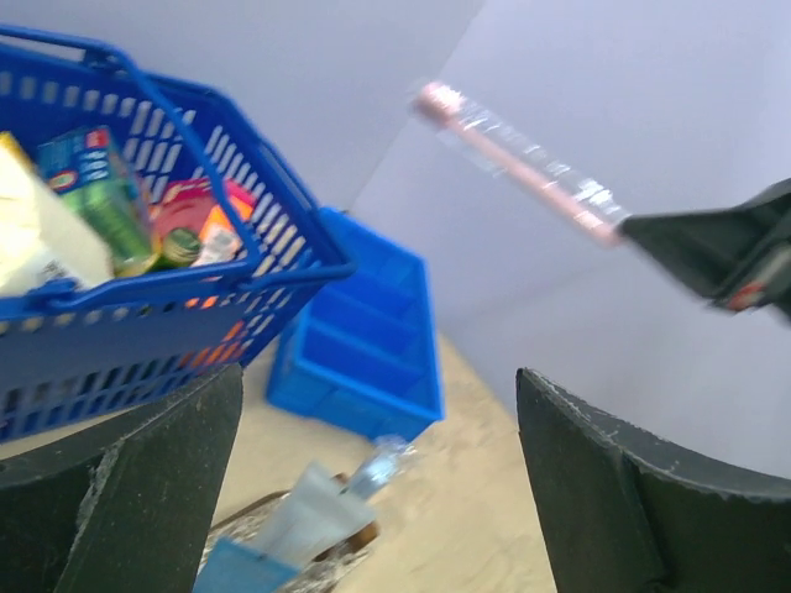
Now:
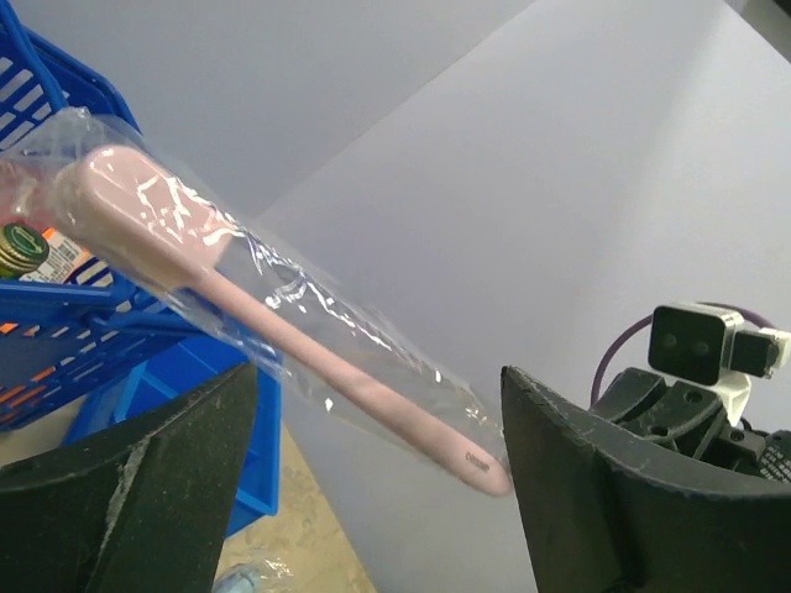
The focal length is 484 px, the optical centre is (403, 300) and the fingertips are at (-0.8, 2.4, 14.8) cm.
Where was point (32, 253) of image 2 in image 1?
[193, 246]
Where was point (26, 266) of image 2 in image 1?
[191, 256]
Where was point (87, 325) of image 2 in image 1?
[236, 291]
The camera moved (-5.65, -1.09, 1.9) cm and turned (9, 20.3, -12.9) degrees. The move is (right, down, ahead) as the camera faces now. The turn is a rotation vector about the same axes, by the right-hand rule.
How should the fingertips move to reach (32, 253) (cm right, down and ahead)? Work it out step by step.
Match in image 1: (193, 246)
Lens distortion: small
Corrected for the turn = (193, 246) rotated by (-9, -20.3, 12.9) degrees = (-38, 239)
Shift in x = -38 − 32 = -70 px
Pixels from centre = -38 − 403 = -441 px
Depth = (focal length × move right − pixels from centre × move ahead) / shift = (484 × (-5.65) − (-441) × 1.9) / (-70) = (-2734.6 − (-837.9)) / (-70) = -1896.7 / (-70) = 27.1 cm
Right of the camera ≈ -21.1 cm
Down from the camera ≈ -2.6 cm
Offset = (right, down, depth) − fingertips = (-21.1, -2.6, 27.1) − (-0.8, 2.4, 14.8) = (-20.3, -5.0, 12.3) cm
Between the fingers? no
